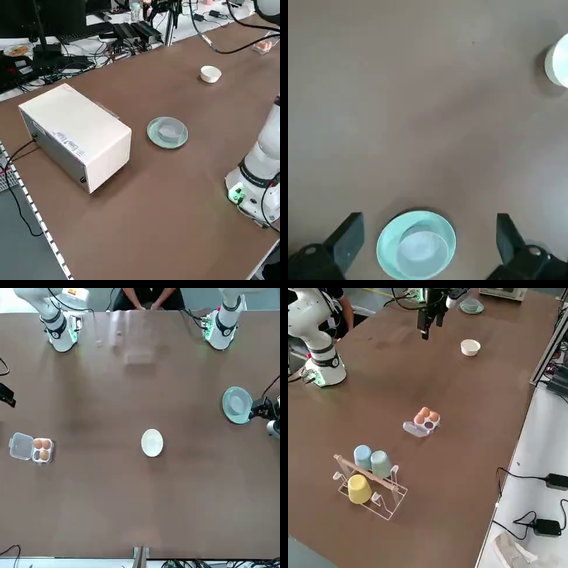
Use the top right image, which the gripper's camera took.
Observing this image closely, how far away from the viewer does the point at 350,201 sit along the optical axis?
50.4 cm

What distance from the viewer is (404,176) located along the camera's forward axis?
511mm

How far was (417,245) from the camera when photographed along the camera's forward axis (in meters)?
0.537

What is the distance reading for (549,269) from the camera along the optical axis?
0.085 meters

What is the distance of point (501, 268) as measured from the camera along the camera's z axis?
7.5 cm

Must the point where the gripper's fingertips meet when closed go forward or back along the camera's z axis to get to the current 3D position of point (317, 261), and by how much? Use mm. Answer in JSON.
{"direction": "back", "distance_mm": 64}

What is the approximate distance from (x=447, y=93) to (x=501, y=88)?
126 mm

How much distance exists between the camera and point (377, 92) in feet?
1.550

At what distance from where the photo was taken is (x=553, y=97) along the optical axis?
52.8 cm

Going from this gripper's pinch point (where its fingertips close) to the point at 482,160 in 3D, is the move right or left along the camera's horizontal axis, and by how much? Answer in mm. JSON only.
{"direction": "right", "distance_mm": 127}

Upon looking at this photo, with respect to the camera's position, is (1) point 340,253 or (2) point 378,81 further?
(2) point 378,81

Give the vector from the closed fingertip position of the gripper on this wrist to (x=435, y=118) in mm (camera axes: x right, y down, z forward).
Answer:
(14, -99, 342)

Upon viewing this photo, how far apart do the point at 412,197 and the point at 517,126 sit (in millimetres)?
299

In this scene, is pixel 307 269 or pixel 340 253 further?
pixel 340 253

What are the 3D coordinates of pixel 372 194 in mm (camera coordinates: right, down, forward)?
(-123, 121, 508)

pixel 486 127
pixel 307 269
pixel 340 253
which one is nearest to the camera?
pixel 307 269

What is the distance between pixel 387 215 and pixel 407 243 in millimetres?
84

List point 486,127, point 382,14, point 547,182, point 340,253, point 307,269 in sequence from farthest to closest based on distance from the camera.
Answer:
point 547,182, point 486,127, point 382,14, point 340,253, point 307,269

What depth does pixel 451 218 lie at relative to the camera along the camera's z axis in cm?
54.5

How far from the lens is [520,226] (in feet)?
1.894

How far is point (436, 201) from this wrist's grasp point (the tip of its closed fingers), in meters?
0.389

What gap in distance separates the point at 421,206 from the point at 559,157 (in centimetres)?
37.1

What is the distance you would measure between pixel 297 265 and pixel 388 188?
425mm

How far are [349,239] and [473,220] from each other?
1.582 feet

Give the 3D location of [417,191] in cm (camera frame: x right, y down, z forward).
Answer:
(-2.4, 11.7, 52.1)

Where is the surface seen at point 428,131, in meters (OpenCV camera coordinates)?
(0.003, -0.020, 0.501)

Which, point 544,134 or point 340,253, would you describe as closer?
point 340,253
